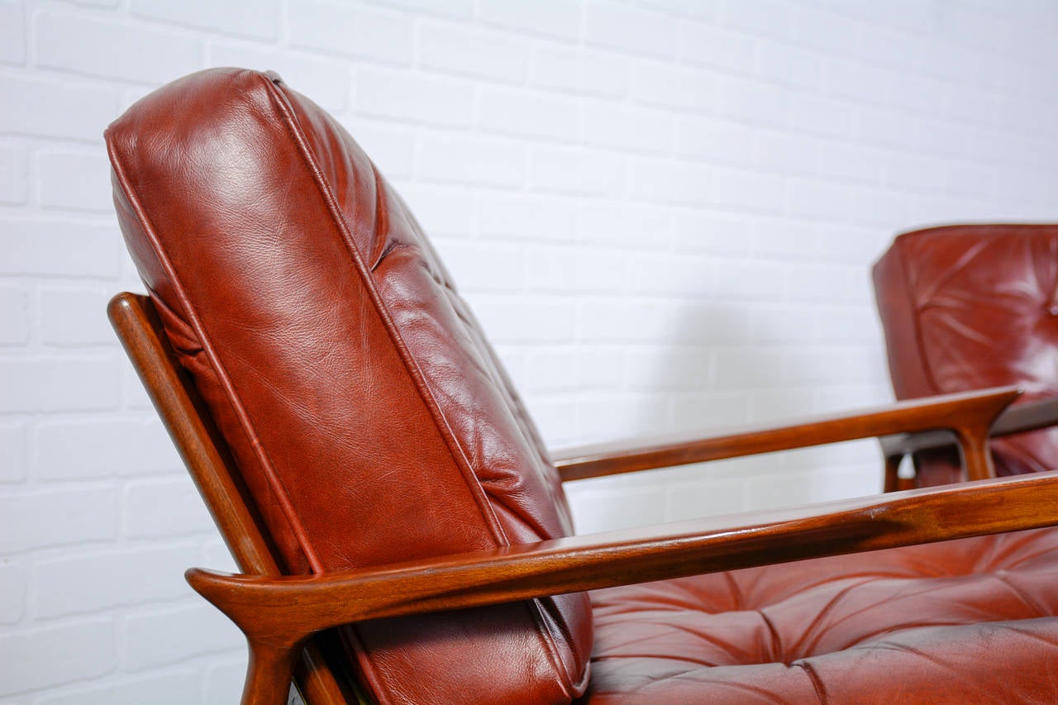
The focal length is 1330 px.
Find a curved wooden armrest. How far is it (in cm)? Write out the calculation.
Position in the image: (805, 434)
Edges: (555, 463), (1018, 396)
Size in pixels = sqrt((1018 - 555)^2 + (463 - 396)^2) = 468 px
Actual size: about 48.3 cm
Depth = focal length * actual size / size in pixels = 1330 * 48.3 / 468 = 137.3 cm
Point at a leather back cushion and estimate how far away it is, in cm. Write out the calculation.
Position in the image: (344, 373)
Edges: (174, 86), (535, 700)
Size in pixels = sqrt((535 - 174)^2 + (700 - 86)^2) = 712 px
Actual size: about 51.6 cm
Depth = focal length * actual size / size in pixels = 1330 * 51.6 / 712 = 96.4 cm
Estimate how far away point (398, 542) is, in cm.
96.6
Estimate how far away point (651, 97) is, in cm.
198.5
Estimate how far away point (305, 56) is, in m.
1.665
